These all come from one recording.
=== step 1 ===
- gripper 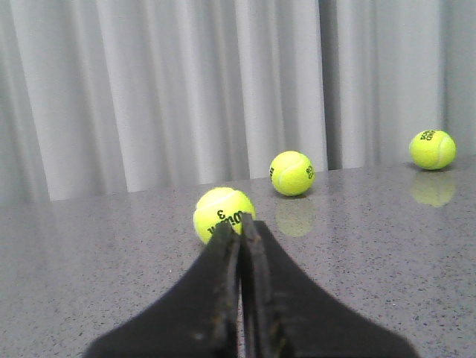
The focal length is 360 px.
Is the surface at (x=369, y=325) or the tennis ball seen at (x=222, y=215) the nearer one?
The surface at (x=369, y=325).
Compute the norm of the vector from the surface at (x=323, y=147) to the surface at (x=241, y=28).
25.5 cm.
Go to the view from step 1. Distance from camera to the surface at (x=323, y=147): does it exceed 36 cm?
Yes.
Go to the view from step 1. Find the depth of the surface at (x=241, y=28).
62.9 cm.
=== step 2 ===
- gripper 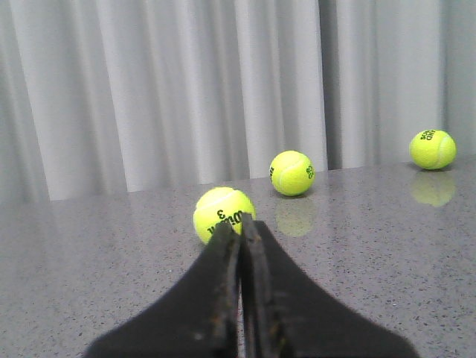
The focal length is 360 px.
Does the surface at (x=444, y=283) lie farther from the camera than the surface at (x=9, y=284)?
No.
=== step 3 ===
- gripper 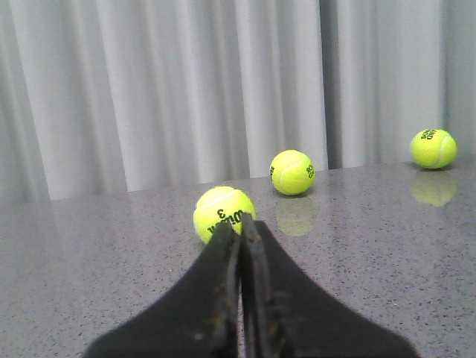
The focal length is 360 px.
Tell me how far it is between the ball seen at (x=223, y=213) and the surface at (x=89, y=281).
15.0 cm.
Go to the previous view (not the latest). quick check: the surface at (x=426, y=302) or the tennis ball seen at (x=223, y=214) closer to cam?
The surface at (x=426, y=302).
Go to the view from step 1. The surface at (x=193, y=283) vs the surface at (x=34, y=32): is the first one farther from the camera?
No.
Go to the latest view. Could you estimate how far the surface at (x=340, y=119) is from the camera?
67.5 cm.
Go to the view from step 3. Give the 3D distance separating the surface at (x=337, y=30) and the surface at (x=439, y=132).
24.1 cm.
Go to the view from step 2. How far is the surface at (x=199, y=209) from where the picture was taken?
38.9 cm.
